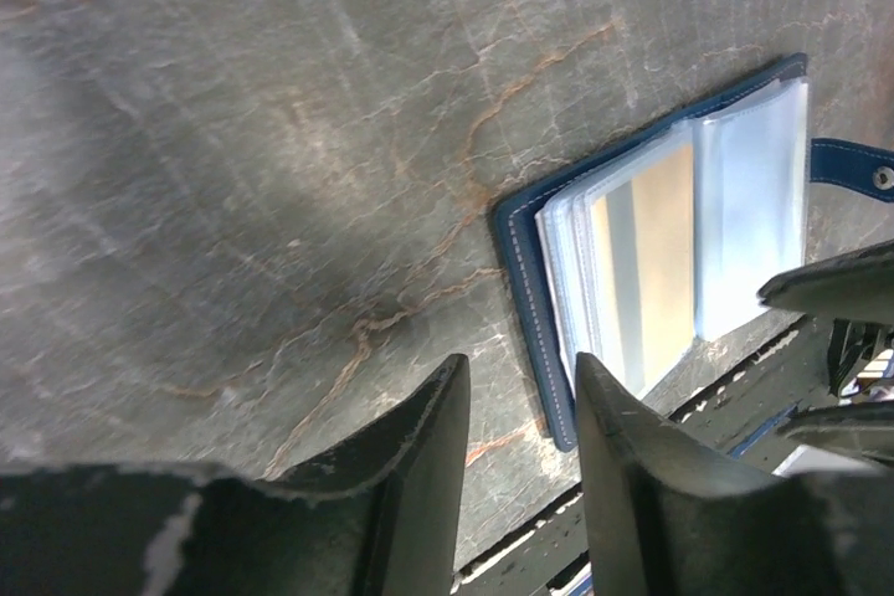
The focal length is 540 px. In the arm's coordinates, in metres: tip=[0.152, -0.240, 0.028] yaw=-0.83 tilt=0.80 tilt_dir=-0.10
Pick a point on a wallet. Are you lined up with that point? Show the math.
Wallet: at (648, 236)
Spot straight below the gripper: (476, 338)
Offset right in the image ≈ 0.060 m
Offset up in the image ≈ 0.025 m
Image right, in the arm's axes = (cos(yaw), sin(yaw)) = (cos(-0.83), sin(-0.83)) = (0.675, -0.738)
Image up, in the arm's axes = (-sin(yaw), cos(yaw)) = (0.738, 0.675)
Move = offset right * image right + offset up * image up = 0.060 * (0.675, -0.738) + 0.025 * (0.738, 0.675) = (0.059, -0.027) m
New position = tip + move = (0.152, -0.240) + (0.059, -0.027) = (0.211, -0.267) m
Length of the move = sqrt(0.059^2 + (-0.027)^2) = 0.065 m
Lined up (within 0.02 m)? 0.065 >= 0.02, so no
